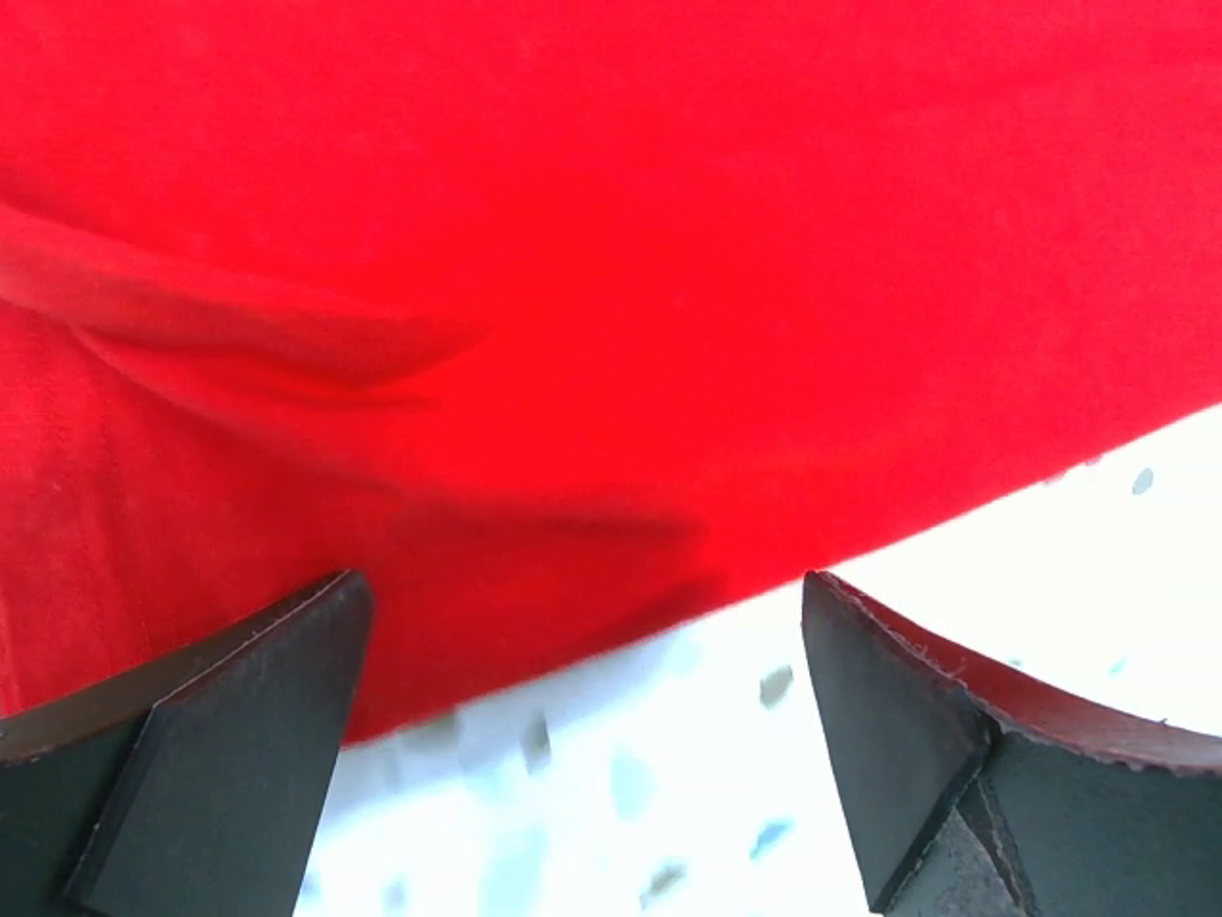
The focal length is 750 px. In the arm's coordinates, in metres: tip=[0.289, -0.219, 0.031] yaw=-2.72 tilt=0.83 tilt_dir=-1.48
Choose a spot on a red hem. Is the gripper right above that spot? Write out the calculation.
Red hem: pixel (673, 600)
Where the gripper would land: (559, 570)
Error right in the picture ≈ 0.028 m
Error up in the picture ≈ -0.009 m
Picture right, in the arm's axes = (cos(yaw), sin(yaw)) = (cos(-2.72), sin(-2.72)) = (-0.912, -0.409)
Picture up, in the arm's axes = (-sin(yaw), cos(yaw)) = (0.409, -0.912)
Move = error right × picture right + error up × picture up = 0.028 × (-0.912, -0.409) + (-0.009) × (0.409, -0.912) = (-0.029, -0.003) m
Target = tip + move = (0.289, -0.219) + (-0.029, -0.003) = (0.260, -0.222) m
Length of the move = √((-0.029)² + (-0.003)²) = 0.029 m
Lined up (within 0.02 m)? 0.029 ≥ 0.02, so no
